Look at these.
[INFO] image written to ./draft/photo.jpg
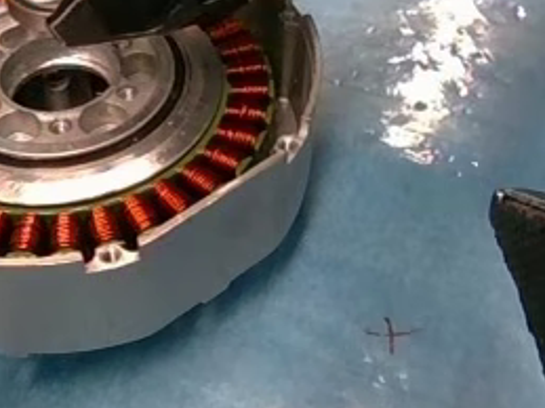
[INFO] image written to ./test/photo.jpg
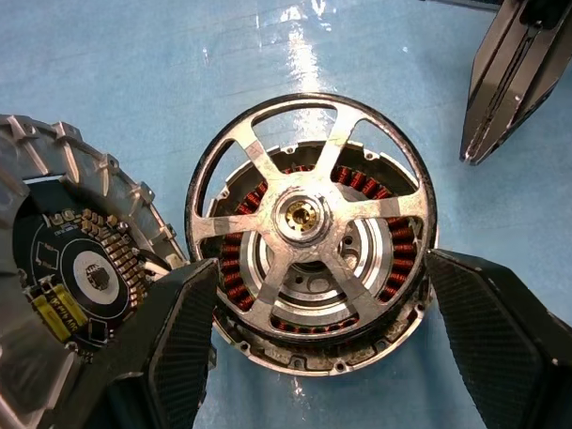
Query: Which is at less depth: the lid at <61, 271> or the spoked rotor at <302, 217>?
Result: the lid
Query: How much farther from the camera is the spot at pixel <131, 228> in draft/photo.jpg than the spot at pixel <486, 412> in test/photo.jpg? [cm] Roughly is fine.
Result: 5 centimeters
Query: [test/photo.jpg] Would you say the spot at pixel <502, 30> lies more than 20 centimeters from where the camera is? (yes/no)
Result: no
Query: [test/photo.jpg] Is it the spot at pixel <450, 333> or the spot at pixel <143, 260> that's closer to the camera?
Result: the spot at pixel <450, 333>
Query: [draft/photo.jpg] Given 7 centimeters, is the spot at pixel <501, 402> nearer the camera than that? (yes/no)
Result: no
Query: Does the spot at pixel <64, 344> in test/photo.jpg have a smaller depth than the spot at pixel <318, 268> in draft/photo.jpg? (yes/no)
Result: yes
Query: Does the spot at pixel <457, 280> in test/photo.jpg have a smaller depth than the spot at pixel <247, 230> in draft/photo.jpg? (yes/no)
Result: yes
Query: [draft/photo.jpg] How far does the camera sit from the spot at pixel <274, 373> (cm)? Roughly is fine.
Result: approx. 15 centimeters
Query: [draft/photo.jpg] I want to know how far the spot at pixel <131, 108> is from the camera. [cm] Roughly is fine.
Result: approx. 14 centimeters
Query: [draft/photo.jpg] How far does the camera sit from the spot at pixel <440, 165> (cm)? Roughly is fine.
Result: approx. 18 centimeters
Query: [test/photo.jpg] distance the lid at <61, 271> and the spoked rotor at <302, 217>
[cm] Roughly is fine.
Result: approx. 7 centimeters
